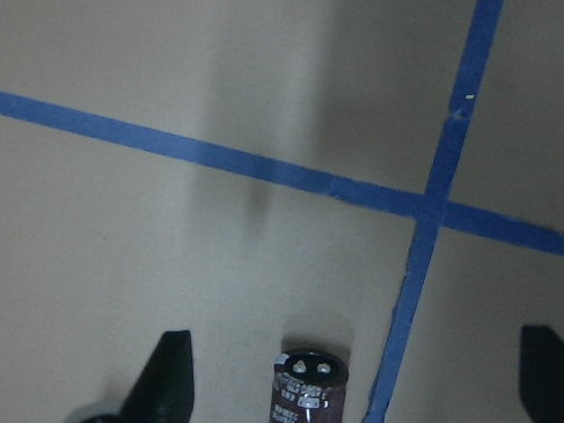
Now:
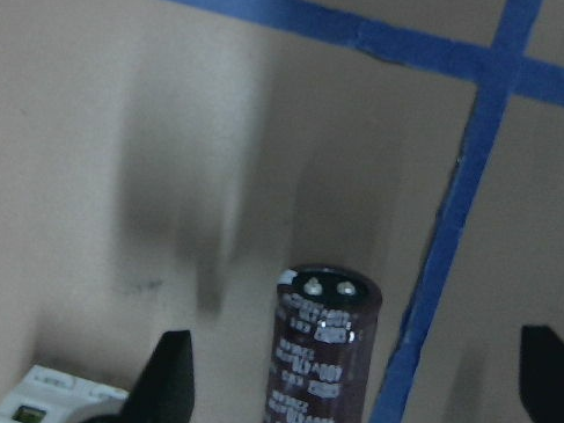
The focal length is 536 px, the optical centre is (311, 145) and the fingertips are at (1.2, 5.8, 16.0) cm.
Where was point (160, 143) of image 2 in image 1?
[195, 260]
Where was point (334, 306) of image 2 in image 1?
[311, 382]
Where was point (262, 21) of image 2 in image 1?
[265, 178]
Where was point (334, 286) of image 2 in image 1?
[315, 366]
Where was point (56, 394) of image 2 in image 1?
out of view
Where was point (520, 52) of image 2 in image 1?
[445, 198]
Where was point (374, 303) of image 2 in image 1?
[342, 379]
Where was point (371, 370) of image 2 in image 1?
out of view
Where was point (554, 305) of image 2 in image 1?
[485, 382]
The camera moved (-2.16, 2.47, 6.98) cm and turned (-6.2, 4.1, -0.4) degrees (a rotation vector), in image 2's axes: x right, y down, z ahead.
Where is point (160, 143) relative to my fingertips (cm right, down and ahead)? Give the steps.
Same point in image 1: (195, 260)
Lens distortion: small
Without the rotation = (195, 260) rotated by (6.2, -4.1, 0.4) degrees = (156, 201)
Disparity in y = 201 - 143 = 58 px
Pixels from centre = 201 - 145 = 56 px
Depth = (focal length · move down - pixels from centre · move ahead) / disparity = (536 · 2.47 - 56 · 6.98) / 58 = (1323.92 - 390.88) / 58 = 933.04 / 58 = 16.1 cm
Right of the camera = (x - centre x) · depth / focal length = (160 - 311) · 16.1 / 536 = -4.5 cm
Down from the camera = (y - centre y) · depth / focal length = (143 - 145) · 16.1 / 536 = -0.1 cm
From the fingertips = (right, down, depth) - fingertips = (-4.5, -0.1, 16.1) - (1.2, 5.8, 16.0) = (-5.7, -5.9, 0.1) cm
Is that point where the fingertips would close? no
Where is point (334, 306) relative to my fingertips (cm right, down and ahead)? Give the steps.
Same point in image 1: (311, 382)
Lens distortion: small
Without the rotation = (311, 382) rotated by (6.2, -4.1, 0.4) degrees = (272, 316)
Disparity in x = 272 - 334 = -62 px
Pixels from centre = 272 - 311 = -39 px
Depth = (focal length · move right - pixels from centre · move ahead) / disparity = (536 · (-2.16) - (-39) · 6.98) / (-62) = (-1157.76 - (-272.22)) / (-62) = -885.54 / (-62) = 14.3 cm
Right of the camera = (x - centre x) · depth / focal length = (334 - 311) · 14.3 / 536 = 0.6 cm
Down from the camera = (y - centre y) · depth / focal length = (306 - 145) · 14.3 / 536 = 4.3 cm
From the fingertips = (right, down, depth) - fingertips = (0.6, 4.3, 14.3) - (1.2, 5.8, 16.0) = (-0.6, -1.5, -1.7) cm
Is that point where the fingertips would close? maybe
